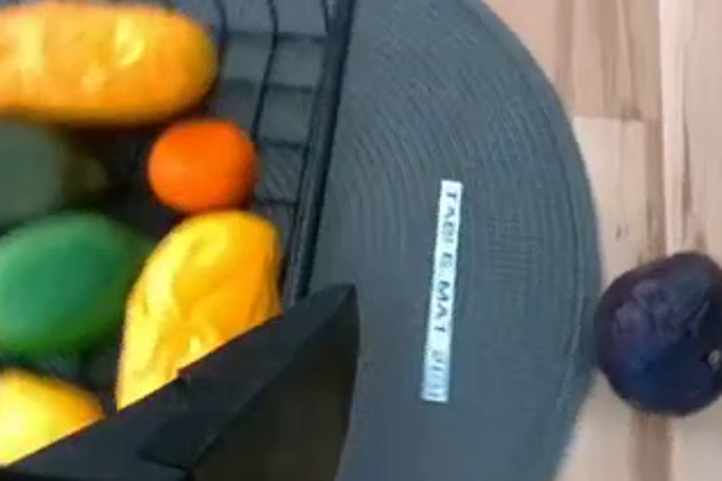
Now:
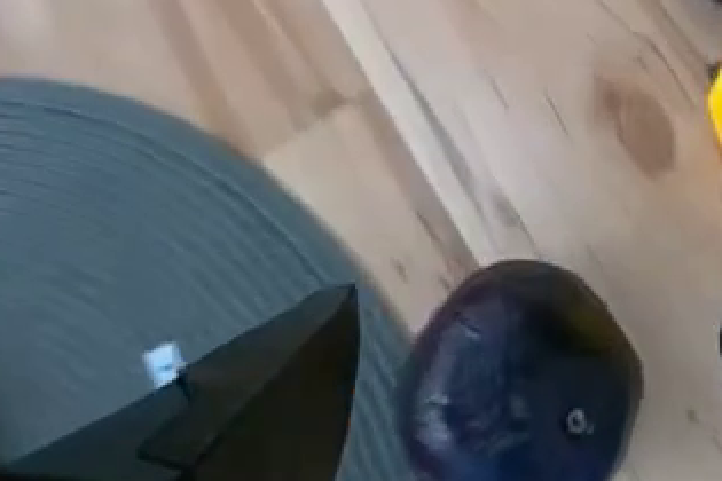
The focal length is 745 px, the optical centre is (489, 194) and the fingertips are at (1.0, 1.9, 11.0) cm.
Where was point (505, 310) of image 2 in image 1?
[711, 277]
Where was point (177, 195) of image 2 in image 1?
[512, 102]
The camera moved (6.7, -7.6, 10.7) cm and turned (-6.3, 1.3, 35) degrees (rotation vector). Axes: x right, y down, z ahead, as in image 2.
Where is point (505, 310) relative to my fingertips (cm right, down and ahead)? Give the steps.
Same point in image 1: (711, 277)
Lens distortion: small
Corrected for the turn = (711, 277) rotated by (6.3, -1.3, -35) degrees = (678, 63)
Parallax in y = 63 - 310 = -247 px
Pixels from centre = 63 - 194 = -131 px
Depth = (focal length · move down - pixels from centre · move ahead) / parallax = (745 · (-7.6) - (-131) · 10.7) / (-247) = (-5662 - (-1401.7)) / (-247) = -4260.3 / (-247) = 17.2 cm
Right of the camera = (x - centre x) · depth / focal length = (505 - 489) · 17.2 / 745 = 0.4 cm
Down from the camera = (y - centre y) · depth / focal length = (310 - 194) · 17.2 / 745 = 2.7 cm
From the fingertips = (right, down, depth) - fingertips = (0.4, 2.7, 17.2) - (1.0, 1.9, 11.0) = (-0.6, 0.8, 6.2) cm
Between the fingers? no
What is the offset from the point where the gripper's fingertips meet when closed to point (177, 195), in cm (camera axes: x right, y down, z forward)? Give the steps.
Same point in image 1: (512, 102)
Lens distortion: small
Corrected for the turn = (512, 102) rotated by (6.3, -1.3, -35) degrees = (414, 31)
Parallax in x = 414 - 177 = 237 px
Pixels from centre = 414 - 489 = -75 px
Depth = (focal length · move right - pixels from centre · move ahead) / parallax = (745 · 6.7 - (-75) · 10.7) / 237 = (4991.5 - (-802.5)) / 237 = 5794 / 237 = 24.4 cm
Right of the camera = (x - centre x) · depth / focal length = (177 - 489) · 24.4 / 745 = -10.2 cm
Down from the camera = (y - centre y) · depth / focal length = (195 - 194) · 24.4 / 745 = 0.0 cm
From the fingertips = (right, down, depth) - fingertips = (-10.2, 0.0, 24.4) - (1.0, 1.9, 11.0) = (-11.2, -1.9, 13.4) cm
Between the fingers? no
